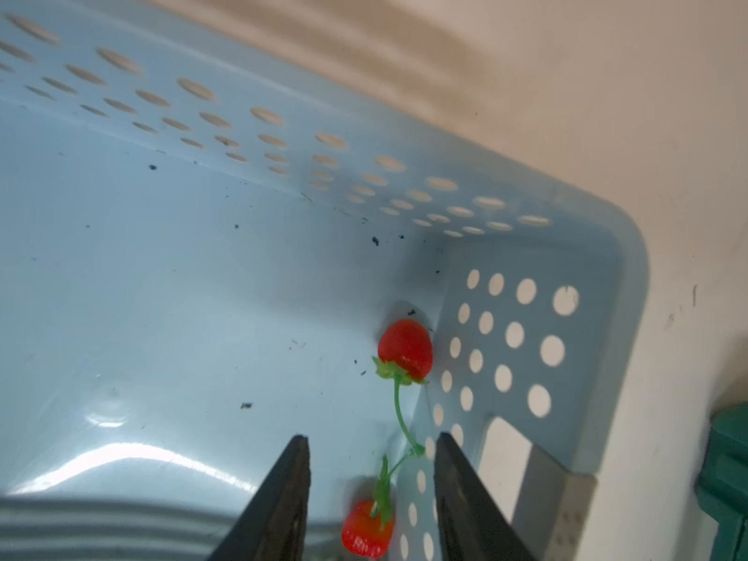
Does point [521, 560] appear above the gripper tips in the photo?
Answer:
no
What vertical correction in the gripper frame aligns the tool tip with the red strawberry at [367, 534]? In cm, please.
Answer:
down 7.9 centimeters
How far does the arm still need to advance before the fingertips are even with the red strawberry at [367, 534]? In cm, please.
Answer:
1.9 centimeters
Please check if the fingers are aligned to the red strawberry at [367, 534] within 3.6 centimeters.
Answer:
no
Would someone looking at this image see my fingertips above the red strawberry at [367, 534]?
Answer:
yes
